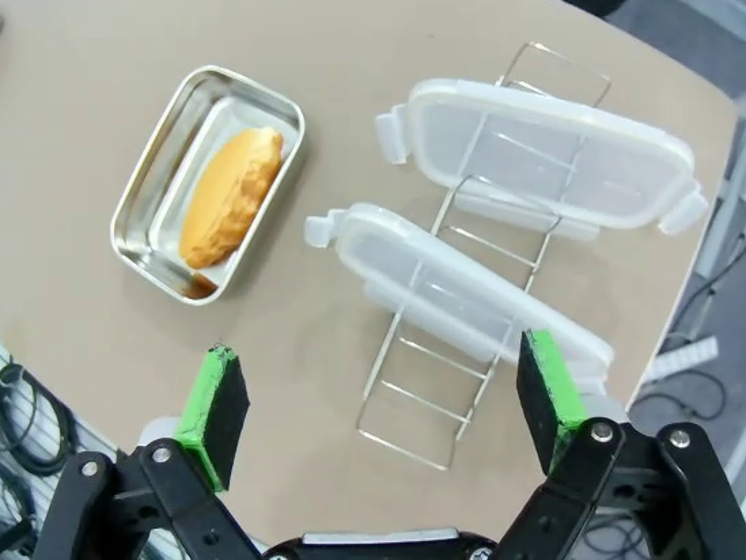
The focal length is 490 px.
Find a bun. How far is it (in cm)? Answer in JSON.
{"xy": [231, 196], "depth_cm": 40.0}
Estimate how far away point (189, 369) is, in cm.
43.2
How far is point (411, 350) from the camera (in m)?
0.41
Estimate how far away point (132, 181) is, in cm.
41.7
